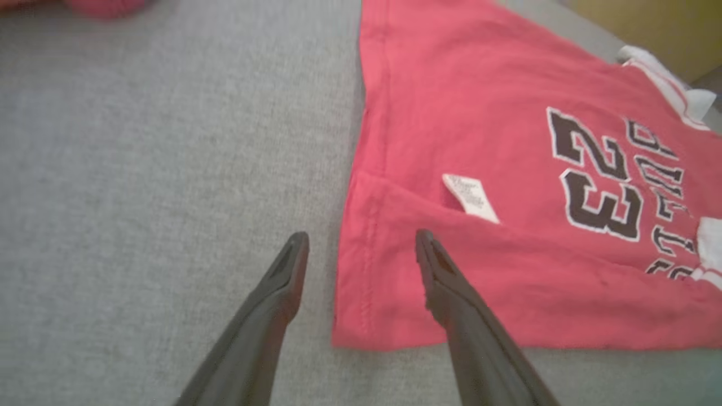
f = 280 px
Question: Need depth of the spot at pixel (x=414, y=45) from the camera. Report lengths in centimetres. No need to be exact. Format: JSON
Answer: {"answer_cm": 18}

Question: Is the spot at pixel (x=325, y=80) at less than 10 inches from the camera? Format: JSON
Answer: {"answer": true}

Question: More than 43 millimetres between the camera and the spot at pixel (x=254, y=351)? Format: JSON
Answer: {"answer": true}

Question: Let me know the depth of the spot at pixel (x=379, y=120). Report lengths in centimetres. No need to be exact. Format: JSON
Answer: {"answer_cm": 15}

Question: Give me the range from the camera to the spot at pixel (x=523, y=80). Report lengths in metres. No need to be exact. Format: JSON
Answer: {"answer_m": 0.20}

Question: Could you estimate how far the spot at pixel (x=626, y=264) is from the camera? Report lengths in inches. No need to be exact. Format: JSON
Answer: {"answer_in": 7}

